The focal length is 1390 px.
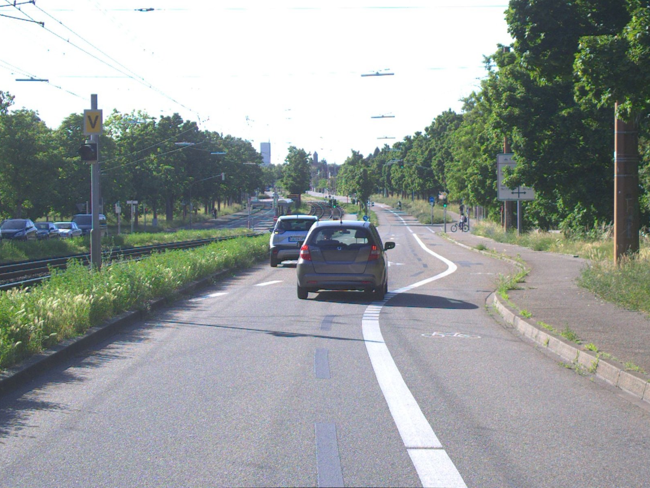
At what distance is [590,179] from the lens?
5776 cm

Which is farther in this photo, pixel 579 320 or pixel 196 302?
pixel 196 302

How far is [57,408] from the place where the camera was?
448 inches

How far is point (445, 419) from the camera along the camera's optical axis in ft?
35.5

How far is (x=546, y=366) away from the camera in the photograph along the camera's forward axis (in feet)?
49.5

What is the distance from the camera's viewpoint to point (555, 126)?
56.7 meters

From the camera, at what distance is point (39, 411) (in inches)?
445

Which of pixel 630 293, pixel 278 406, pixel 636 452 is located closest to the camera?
pixel 636 452

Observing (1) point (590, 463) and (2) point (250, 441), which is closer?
(1) point (590, 463)

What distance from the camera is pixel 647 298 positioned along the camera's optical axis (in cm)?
2163

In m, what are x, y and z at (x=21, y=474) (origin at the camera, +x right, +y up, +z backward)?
(-1.83, -1.38, -8.40)

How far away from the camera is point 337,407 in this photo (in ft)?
37.4

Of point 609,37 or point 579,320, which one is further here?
point 609,37

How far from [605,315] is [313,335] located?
4807 mm

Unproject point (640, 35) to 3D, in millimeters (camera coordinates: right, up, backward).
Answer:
(5115, 3359, -22532)

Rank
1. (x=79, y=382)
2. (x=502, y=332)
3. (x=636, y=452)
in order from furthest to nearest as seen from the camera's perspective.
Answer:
(x=502, y=332), (x=79, y=382), (x=636, y=452)

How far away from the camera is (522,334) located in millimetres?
19833

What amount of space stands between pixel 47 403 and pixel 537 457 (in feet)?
14.9

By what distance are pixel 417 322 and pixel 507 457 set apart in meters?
11.9

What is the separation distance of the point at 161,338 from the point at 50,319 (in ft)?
10.3

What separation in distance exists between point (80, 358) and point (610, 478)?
25.9 ft

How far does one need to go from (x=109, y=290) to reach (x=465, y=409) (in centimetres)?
822

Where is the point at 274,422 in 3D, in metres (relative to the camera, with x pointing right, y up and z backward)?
(-0.38, -1.34, -10.55)
